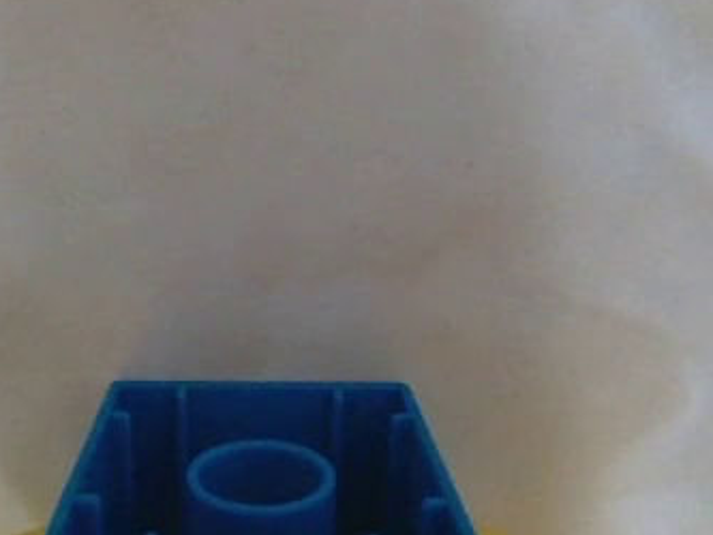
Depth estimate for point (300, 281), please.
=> 8.7 centimetres
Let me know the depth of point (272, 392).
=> 8.6 centimetres
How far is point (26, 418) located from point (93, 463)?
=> 2.0 centimetres
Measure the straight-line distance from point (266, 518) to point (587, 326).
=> 4.0 centimetres
